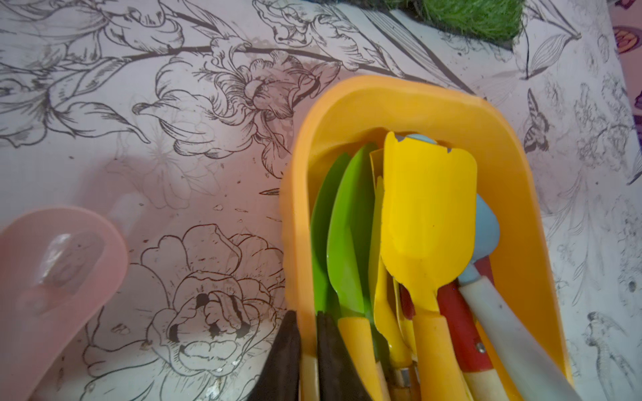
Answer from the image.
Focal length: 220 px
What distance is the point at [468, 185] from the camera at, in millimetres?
137 millimetres.
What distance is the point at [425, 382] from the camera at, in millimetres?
105 millimetres.
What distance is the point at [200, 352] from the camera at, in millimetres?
120 millimetres.
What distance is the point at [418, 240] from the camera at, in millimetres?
125 millimetres.
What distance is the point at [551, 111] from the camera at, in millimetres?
298 millimetres.
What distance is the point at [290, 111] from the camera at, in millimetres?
157 millimetres.
